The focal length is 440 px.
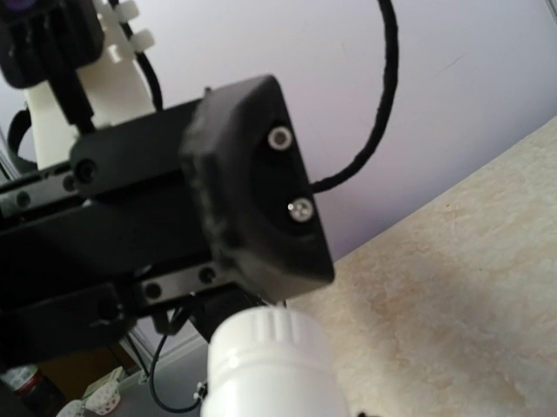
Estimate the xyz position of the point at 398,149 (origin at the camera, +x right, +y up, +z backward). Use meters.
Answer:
(0.219, 0.104, -0.766)

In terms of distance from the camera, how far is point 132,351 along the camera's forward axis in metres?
0.787

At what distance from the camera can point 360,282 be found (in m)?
0.644

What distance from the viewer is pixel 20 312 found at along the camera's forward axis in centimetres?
13.6

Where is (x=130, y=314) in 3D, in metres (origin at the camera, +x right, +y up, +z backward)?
(-0.048, -0.035, -0.141)

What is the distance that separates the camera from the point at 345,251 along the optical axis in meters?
0.801

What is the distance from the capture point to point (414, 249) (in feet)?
2.082

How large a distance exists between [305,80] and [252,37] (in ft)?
0.372

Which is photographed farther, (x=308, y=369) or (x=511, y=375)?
(x=511, y=375)

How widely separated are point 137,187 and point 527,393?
343 mm

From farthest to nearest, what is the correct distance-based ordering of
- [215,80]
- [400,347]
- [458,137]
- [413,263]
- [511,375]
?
1. [458,137]
2. [215,80]
3. [413,263]
4. [400,347]
5. [511,375]

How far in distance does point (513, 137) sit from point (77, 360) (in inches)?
38.35

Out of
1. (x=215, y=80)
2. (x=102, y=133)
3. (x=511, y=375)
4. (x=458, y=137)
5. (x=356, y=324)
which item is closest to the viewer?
(x=102, y=133)

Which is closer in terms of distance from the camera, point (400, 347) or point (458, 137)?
point (400, 347)

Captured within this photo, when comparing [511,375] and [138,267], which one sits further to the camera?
[511,375]

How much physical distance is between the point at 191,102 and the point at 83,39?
0.138 ft

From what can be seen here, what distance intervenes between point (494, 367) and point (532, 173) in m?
0.367

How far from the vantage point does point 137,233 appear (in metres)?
0.141

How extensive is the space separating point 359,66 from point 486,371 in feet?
1.760

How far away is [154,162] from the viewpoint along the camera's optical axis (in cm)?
13.5

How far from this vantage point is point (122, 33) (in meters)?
0.153

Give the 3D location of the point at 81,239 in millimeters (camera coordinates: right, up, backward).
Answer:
(-64, -10, -140)

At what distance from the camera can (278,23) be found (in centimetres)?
70.4
